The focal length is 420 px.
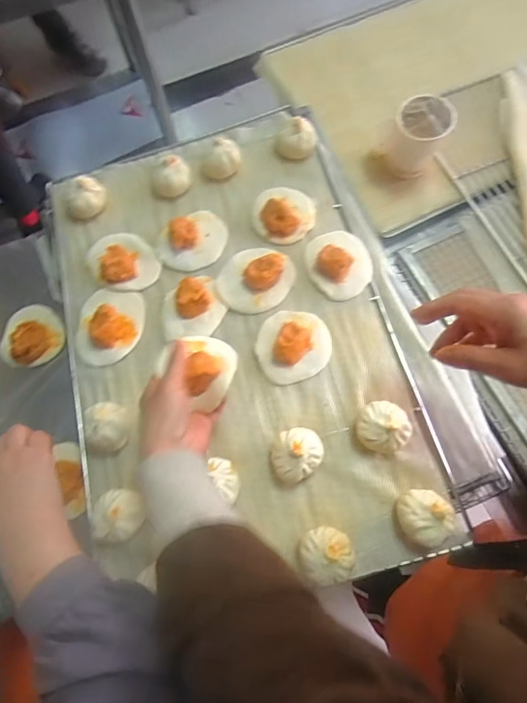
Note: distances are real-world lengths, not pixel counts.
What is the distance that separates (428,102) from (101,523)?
64.6 cm

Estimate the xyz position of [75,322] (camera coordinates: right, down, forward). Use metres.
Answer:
(-0.238, -0.037, 0.534)

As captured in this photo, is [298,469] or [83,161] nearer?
[298,469]

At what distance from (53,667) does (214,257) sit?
44.1 cm

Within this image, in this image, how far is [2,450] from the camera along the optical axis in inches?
16.36

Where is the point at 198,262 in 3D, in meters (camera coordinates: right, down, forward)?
(-0.086, -0.118, 0.555)

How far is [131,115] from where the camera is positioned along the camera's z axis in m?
1.439

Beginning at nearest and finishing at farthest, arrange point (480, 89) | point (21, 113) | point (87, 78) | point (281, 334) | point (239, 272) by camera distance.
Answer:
point (281, 334) < point (239, 272) < point (480, 89) < point (21, 113) < point (87, 78)

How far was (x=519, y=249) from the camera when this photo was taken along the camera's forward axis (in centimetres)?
56.4

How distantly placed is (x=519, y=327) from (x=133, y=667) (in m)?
0.365

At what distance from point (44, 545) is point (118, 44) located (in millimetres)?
1876

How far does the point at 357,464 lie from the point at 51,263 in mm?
513

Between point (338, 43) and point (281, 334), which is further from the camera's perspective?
point (338, 43)

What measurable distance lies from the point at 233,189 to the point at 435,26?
486mm

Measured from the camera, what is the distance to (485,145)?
62.1cm

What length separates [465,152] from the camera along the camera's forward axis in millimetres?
620

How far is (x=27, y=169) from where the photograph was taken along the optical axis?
1.421 m

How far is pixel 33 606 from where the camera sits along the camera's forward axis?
12.18 inches

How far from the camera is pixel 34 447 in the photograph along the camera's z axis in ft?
1.361

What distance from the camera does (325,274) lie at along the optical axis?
0.537 meters

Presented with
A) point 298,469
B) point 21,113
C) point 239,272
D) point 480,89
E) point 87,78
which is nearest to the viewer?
point 298,469

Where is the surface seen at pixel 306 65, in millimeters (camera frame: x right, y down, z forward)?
(72, -481, 709)

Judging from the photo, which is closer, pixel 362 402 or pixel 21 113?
pixel 362 402
